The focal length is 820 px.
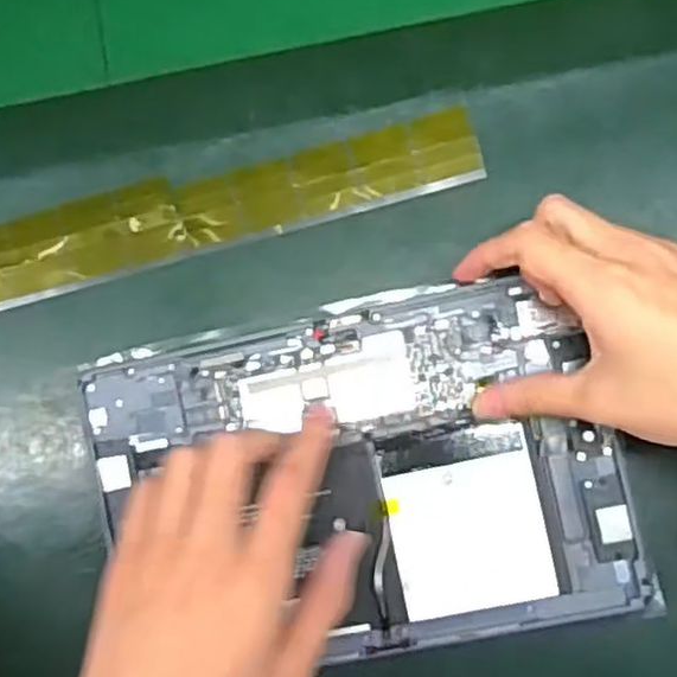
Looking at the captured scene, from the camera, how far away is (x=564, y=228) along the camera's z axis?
366 mm

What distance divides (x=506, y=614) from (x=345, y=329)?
0.523 ft

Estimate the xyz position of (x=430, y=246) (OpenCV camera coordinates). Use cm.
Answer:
(4.8, -4.8, 43.6)

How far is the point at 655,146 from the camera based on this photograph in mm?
429

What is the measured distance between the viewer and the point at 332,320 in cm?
41.0

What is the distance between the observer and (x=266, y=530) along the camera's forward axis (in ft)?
1.02

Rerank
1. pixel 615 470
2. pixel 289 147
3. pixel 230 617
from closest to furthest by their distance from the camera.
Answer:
pixel 230 617 < pixel 615 470 < pixel 289 147

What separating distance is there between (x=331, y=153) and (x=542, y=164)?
0.355 feet

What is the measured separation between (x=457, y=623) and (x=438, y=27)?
0.30 metres

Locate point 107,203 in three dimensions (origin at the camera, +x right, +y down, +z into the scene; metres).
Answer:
(-0.124, -0.072, 0.444)

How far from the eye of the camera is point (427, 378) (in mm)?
406

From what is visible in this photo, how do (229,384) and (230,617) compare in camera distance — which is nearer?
(230,617)

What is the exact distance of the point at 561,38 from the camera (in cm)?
42.9

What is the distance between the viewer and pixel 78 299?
1.462 feet

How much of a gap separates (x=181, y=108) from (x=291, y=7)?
0.08 m

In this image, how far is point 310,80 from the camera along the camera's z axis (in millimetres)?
442

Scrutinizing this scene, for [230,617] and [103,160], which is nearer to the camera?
[230,617]

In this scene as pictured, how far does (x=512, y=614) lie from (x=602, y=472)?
3.19 inches

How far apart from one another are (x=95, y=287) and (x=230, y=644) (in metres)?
0.23

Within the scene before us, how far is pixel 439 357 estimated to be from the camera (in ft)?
1.34

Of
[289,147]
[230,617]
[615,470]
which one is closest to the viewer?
[230,617]

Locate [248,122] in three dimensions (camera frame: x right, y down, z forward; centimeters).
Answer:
(-4.8, -11.3, 44.0)

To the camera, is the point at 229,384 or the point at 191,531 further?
the point at 229,384
